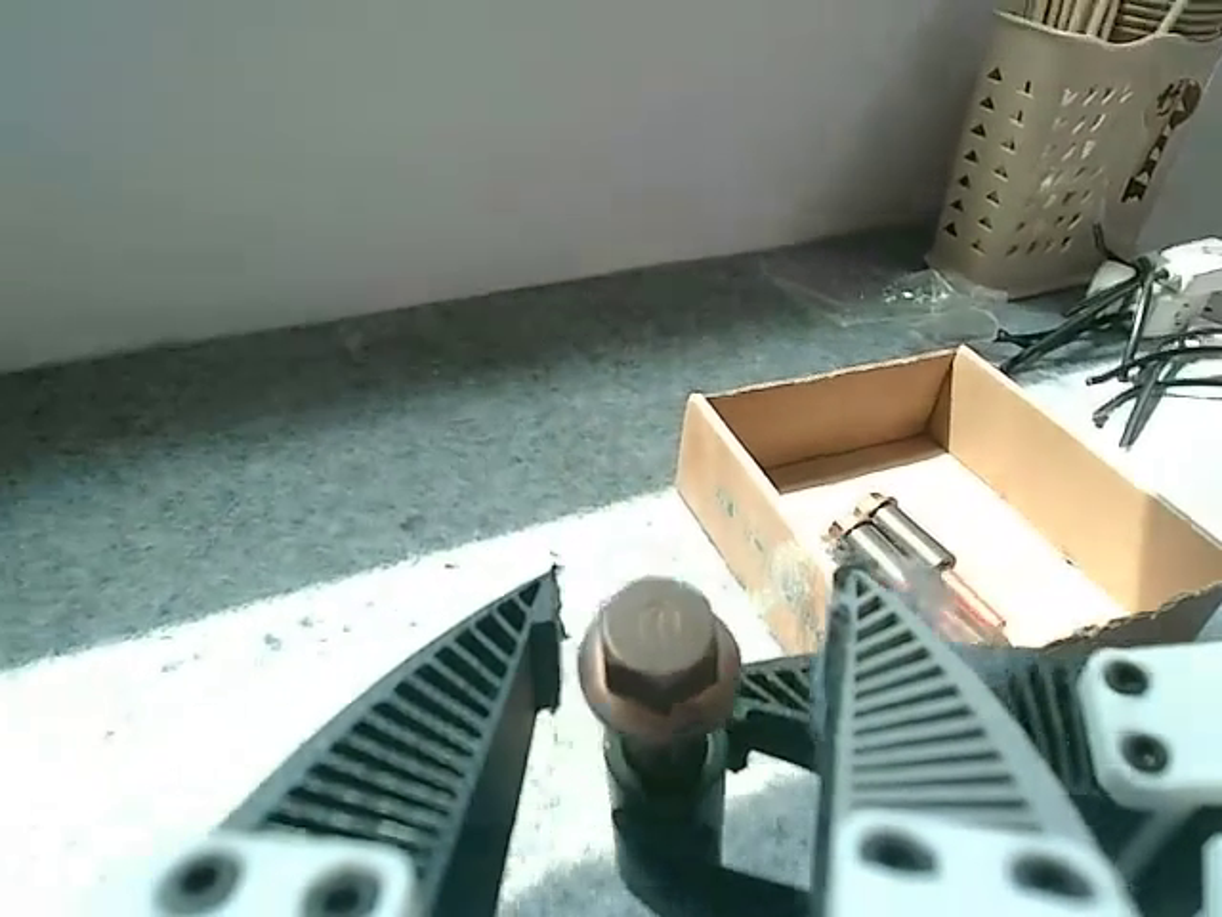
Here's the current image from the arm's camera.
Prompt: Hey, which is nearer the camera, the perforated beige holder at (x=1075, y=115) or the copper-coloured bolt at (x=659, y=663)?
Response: The copper-coloured bolt

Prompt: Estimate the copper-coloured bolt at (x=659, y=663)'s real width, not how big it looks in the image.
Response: About 0.019 metres

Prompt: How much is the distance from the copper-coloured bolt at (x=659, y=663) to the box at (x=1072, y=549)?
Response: About 0.336 metres

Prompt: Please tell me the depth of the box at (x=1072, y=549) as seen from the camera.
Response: About 0.373 metres

